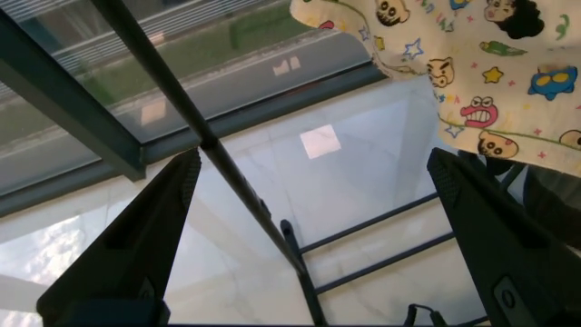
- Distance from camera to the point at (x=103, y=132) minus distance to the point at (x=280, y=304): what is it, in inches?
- 5.7 inches.
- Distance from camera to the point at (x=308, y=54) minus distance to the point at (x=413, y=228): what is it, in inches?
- 10.7 inches.
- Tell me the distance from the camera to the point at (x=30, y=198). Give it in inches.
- 50.8 inches.
